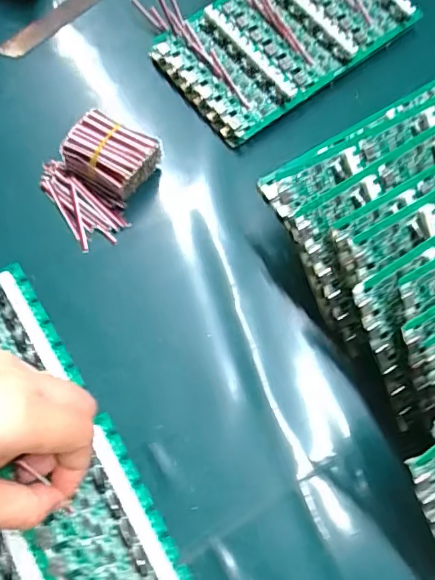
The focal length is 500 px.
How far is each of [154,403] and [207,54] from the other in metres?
0.25

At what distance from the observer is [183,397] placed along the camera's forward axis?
12.13 inches

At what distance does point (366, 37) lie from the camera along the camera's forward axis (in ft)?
1.28

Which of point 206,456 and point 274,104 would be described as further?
point 274,104

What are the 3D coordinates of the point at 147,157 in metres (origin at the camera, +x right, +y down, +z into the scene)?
(-0.045, -0.084, 0.313)

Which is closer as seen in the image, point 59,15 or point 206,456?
point 206,456

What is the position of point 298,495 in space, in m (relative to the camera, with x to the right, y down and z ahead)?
(0.048, 0.124, 0.303)

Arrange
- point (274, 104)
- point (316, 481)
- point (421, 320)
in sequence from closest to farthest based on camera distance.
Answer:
point (421, 320)
point (316, 481)
point (274, 104)

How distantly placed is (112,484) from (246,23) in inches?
13.32

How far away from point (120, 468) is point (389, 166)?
0.24m

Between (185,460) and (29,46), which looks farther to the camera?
(29,46)

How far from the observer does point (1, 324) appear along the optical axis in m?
0.30

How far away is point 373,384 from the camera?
0.32 metres

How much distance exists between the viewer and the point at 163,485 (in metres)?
0.29

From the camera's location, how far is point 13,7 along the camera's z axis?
14.93 inches

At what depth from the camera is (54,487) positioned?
26.4 cm

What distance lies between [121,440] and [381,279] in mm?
175

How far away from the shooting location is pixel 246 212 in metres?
0.37

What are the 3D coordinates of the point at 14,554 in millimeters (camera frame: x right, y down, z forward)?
(-111, 144, 264)

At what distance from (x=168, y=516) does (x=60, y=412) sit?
94 millimetres

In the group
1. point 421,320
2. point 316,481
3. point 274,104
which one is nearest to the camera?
point 421,320

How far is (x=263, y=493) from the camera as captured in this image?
299 mm

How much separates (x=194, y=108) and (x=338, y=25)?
0.419 ft
